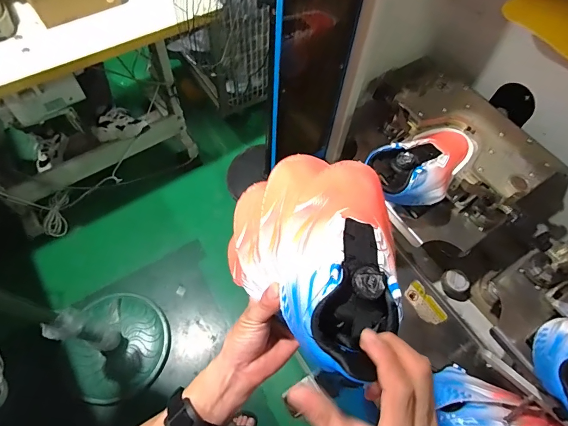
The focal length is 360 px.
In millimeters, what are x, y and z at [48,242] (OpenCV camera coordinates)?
(-1108, 137, 1694)

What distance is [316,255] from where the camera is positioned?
0.330 metres

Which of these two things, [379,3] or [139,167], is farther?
[139,167]

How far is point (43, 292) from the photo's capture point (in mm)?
1712

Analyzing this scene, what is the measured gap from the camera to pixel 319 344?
29.4cm

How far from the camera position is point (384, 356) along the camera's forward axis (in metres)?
0.269

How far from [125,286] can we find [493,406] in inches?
55.08

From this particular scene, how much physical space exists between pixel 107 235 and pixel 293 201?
5.351 feet

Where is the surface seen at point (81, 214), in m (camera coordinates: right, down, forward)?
(-0.981, 0.007, 1.744)

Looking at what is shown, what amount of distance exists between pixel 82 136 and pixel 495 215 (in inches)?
75.77

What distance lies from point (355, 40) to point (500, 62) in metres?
0.318

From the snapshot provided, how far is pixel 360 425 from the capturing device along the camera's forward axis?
29.4 cm

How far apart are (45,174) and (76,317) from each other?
2.719 ft

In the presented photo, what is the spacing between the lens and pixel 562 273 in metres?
0.536

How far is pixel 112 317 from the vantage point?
1465 millimetres

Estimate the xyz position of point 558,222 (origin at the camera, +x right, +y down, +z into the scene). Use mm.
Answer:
(583, 20, 766)

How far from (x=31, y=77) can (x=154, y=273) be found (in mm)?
871

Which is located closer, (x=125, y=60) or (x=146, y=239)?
(x=125, y=60)

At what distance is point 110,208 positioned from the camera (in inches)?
70.47

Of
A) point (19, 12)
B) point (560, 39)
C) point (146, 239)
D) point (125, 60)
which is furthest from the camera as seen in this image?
point (146, 239)

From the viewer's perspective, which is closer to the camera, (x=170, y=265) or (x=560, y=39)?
(x=560, y=39)

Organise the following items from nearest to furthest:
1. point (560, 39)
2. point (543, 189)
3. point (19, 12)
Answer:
point (560, 39)
point (543, 189)
point (19, 12)

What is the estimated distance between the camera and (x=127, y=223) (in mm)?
1790
